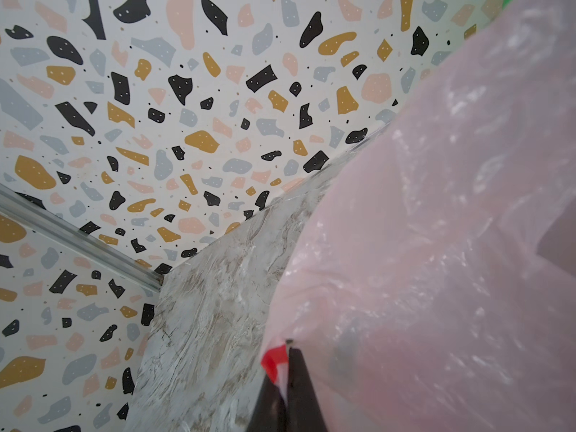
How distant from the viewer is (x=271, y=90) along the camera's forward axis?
45.6 centimetres

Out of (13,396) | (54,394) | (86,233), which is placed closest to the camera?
(13,396)

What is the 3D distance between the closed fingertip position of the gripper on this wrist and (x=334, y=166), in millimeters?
453

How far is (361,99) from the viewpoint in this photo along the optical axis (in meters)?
0.49

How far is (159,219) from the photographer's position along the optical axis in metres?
0.57

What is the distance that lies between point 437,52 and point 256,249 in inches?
19.06

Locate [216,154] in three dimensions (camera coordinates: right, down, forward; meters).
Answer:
(-0.148, -0.117, 0.507)

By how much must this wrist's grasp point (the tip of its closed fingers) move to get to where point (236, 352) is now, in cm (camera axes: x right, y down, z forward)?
(-7.9, 14.2, 27.4)

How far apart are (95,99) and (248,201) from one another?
1.052 feet

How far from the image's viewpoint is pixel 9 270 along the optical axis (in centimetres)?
44.3

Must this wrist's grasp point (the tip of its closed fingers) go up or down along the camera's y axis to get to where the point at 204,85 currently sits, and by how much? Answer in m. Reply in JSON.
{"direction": "up", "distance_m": 0.267}

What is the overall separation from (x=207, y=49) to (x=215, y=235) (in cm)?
37.8

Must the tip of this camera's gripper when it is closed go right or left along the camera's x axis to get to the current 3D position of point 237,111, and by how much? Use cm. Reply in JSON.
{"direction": "left", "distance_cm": 9.6}

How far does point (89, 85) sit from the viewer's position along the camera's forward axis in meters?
0.41

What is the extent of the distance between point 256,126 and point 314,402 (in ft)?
1.57

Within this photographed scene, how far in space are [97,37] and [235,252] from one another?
393mm

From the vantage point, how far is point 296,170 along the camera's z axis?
0.56m

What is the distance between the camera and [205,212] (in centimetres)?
58.3

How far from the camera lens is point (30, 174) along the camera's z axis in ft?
1.54

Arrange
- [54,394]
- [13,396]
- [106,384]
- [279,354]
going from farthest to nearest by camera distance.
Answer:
[106,384]
[54,394]
[13,396]
[279,354]

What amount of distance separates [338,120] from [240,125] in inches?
7.81

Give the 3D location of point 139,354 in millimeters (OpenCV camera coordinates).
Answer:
(-346, 302, 552)

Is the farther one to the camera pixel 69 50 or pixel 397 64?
pixel 397 64

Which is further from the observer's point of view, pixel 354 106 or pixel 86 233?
pixel 86 233

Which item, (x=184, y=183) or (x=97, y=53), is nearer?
(x=97, y=53)

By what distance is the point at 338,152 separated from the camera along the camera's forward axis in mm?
543

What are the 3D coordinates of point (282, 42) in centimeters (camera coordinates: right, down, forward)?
(-0.9, -26.9, 41.6)
